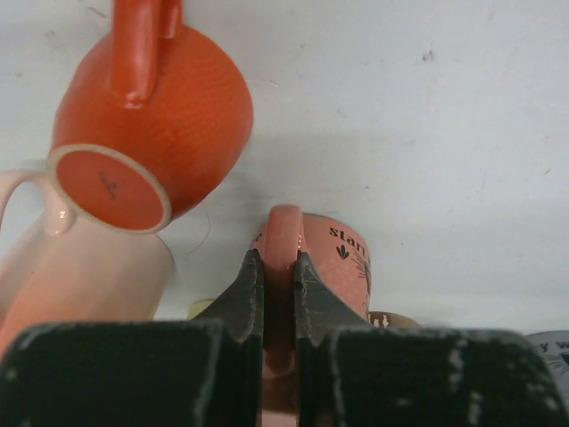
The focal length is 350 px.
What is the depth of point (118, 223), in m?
0.115
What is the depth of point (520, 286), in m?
0.197
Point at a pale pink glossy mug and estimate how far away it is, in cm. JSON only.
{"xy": [74, 269], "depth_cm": 17.2}
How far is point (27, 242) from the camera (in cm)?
16.6
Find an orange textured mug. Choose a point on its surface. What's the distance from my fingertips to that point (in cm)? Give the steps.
Where the fingertips would meet: pixel (283, 257), depth ≈ 14.9 cm
Orange textured mug: pixel (153, 124), depth ≈ 9.7 cm
Ahead = object depth − fingertip depth = 9.7 − 14.9 = -5.2 cm
Right of the fingertips ≈ -3.6 cm
Down from the fingertips ≈ -4.3 cm
Straight-line distance = √(ahead² + right² + down²) = √((-5.2)² + (-3.6)² + (-4.3)²) = 7.6 cm
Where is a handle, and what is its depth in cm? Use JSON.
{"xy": [140, 21], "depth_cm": 9.4}
